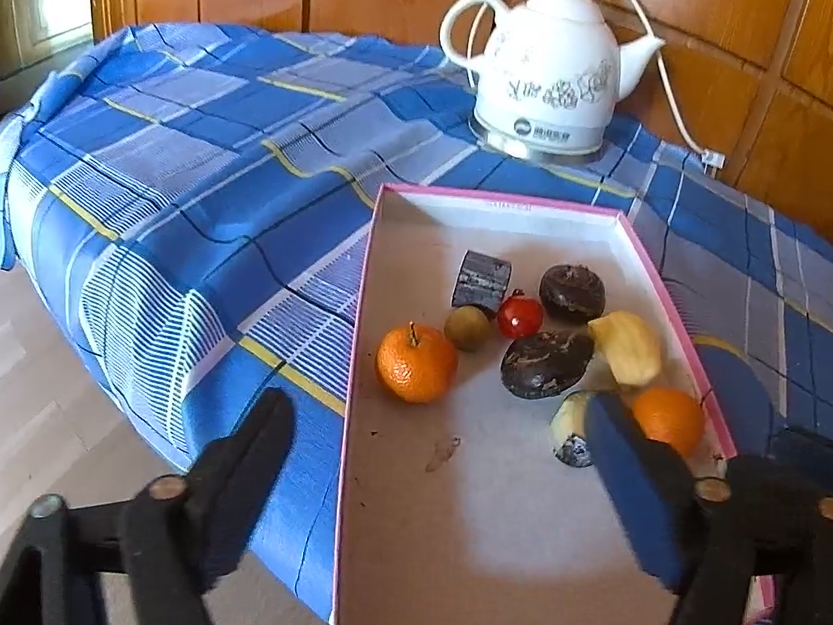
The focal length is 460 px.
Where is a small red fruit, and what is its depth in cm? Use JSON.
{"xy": [518, 316], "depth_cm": 25.2}
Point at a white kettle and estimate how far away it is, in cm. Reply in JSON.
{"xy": [552, 69], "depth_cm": 39.8}
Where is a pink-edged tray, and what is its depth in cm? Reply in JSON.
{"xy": [485, 566], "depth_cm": 16.5}
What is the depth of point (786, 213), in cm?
50.8
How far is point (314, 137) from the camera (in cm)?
41.1
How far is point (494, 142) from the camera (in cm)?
47.0
